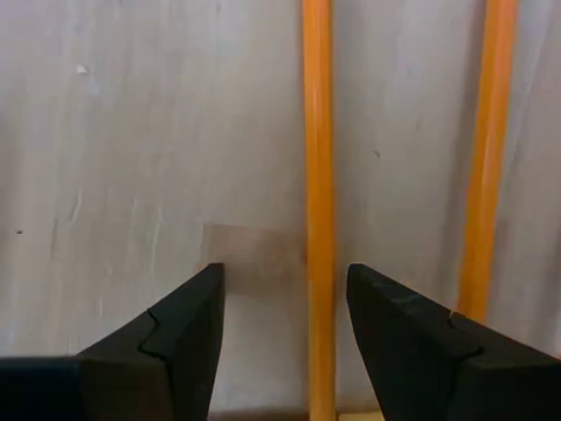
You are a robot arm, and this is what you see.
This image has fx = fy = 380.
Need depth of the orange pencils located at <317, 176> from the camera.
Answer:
10.3cm.
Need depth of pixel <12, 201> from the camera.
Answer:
9.8cm.
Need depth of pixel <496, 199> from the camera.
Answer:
10.9cm.
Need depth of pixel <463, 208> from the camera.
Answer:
11.6cm.
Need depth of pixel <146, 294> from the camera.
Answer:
10.7cm.
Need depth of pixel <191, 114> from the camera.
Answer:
10.1cm.
